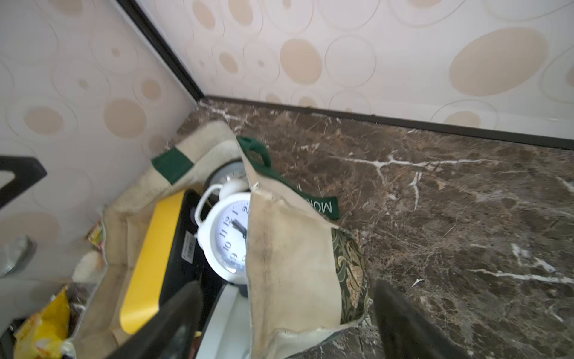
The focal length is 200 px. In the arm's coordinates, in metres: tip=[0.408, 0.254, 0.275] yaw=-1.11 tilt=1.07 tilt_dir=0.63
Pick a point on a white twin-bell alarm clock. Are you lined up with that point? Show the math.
White twin-bell alarm clock: at (222, 232)
Where the gripper would land if it went straight down: (326, 307)
Offset right in the picture ≈ -0.095 m
Offset up in the picture ≈ 0.061 m
Picture right, in the arm's axes = (cos(yaw), sin(yaw)) = (cos(-1.11), sin(-1.11)) = (0.445, -0.896)
Picture up, in the arm's axes = (-sin(yaw), cos(yaw)) = (0.896, 0.445)
Move = offset right · picture right + offset up · picture up = -0.095 · (0.445, -0.896) + 0.061 · (0.896, 0.445) = (0.012, 0.112) m
Target = tip + move = (0.408, 0.254) + (0.012, 0.112) = (0.420, 0.366) m
Length of the move = √(0.012² + 0.112²) = 0.113 m
Lined up (within 0.02 m)? 0.113 ≥ 0.02, so no
